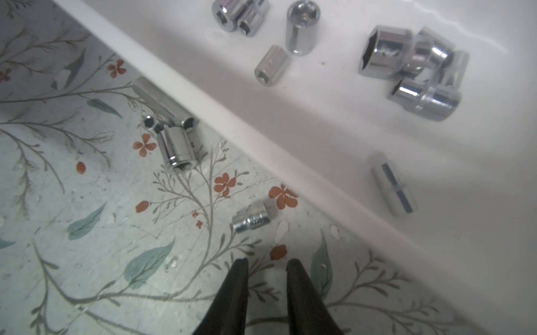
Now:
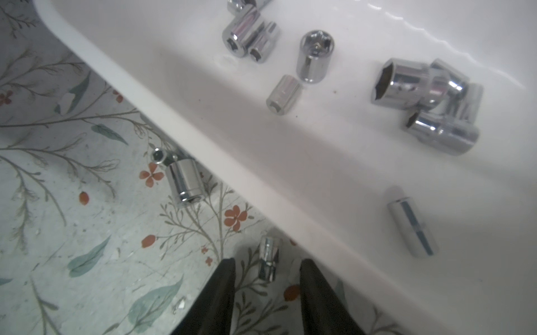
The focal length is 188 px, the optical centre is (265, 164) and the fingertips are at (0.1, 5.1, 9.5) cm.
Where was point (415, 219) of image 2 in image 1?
[395, 180]
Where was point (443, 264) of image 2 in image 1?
[422, 221]
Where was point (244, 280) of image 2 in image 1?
[232, 242]
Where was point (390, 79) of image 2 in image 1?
[374, 46]
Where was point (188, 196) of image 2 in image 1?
[178, 160]
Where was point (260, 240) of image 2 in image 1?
[248, 205]
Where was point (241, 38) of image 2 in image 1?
[230, 10]
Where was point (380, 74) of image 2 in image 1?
[367, 44]
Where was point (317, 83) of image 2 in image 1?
[305, 55]
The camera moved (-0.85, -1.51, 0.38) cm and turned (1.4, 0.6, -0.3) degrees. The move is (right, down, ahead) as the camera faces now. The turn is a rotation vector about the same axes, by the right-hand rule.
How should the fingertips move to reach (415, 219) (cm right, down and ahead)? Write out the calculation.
Same point in image 1: (395, 180)
Lens distortion: small
Without the rotation = (395, 180) rotated by (-1.4, -0.6, 0.3) degrees = (392, 185)
Parallax in y = 185 − 219 = -34 px
Pixels from centre = 185 − 164 = 21 px
Depth = (focal length × move down − pixels from centre × move ahead) ÷ parallax = (188 × (-1.51) − 21 × 0.38) ÷ (-34) = (-283.88 − 7.98) ÷ (-34) = -291.86 ÷ (-34) = 8.6 cm
Right of the camera = (x − centre x) × depth ÷ focal length = (415 − 265) × 8.6 ÷ 188 = 6.9 cm
Down from the camera = (y − centre y) × depth ÷ focal length = (219 − 164) × 8.6 ÷ 188 = 2.5 cm
Offset = (right, down, depth) − fingertips = (6.9, 2.5, 8.6) − (0.1, 5.1, 9.5) = (6.8, -2.6, -0.9) cm
Between the fingers? no
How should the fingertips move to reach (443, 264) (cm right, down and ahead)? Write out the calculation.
Same point in image 1: (422, 221)
Lens distortion: small, but non-square pixels can throw off triangulation
Depth ≈ 9.8 cm
Right of the camera ≈ 9.3 cm
Down from the camera ≈ 4.9 cm
Offset = (right, down, depth) − fingertips = (9.3, 4.9, 9.8) − (0.1, 5.1, 9.5) = (9.2, -0.2, 0.3) cm
Between the fingers? no
